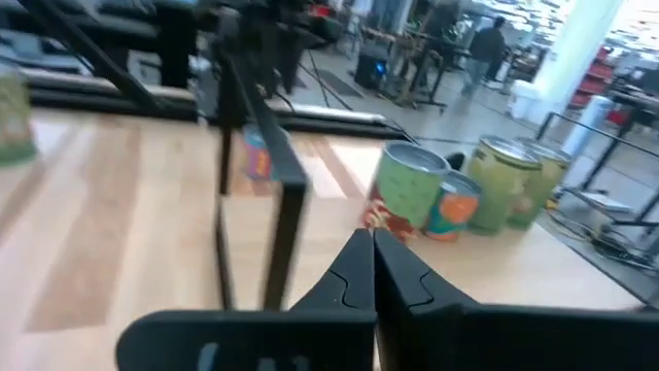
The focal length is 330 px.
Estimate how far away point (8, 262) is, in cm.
26.3
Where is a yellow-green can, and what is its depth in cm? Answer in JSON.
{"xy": [501, 168], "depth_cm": 34.9}
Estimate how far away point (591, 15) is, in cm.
444.0
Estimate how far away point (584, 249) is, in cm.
251.7
